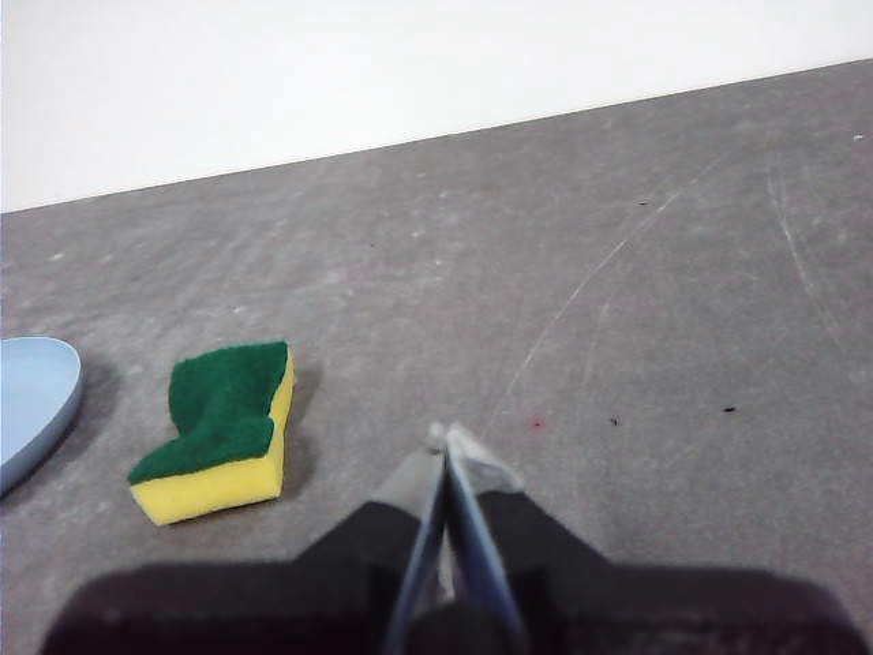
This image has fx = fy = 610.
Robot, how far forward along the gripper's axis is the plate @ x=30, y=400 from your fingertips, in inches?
9.7
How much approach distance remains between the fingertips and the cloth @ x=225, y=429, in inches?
5.7
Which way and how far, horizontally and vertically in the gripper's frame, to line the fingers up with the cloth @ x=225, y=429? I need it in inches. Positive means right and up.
-4.2, -3.2
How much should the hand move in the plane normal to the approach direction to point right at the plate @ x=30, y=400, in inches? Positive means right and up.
-10.8, -4.7
